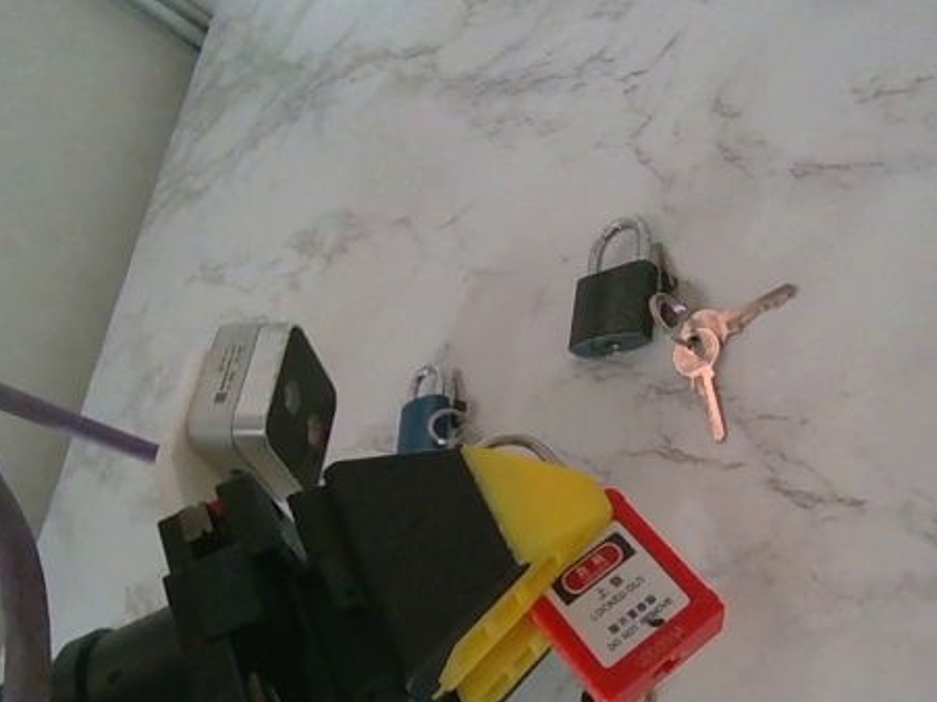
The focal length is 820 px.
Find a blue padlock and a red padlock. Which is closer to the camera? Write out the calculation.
Blue padlock: pixel (426, 410), depth ≈ 33.4 cm
Red padlock: pixel (624, 597), depth ≈ 20.5 cm
Depths: 20.5 < 33.4
Closer: red padlock
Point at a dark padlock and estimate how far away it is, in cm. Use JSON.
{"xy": [613, 306], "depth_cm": 27.8}
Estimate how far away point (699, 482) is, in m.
0.250
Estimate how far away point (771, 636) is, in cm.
22.0
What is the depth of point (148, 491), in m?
0.526
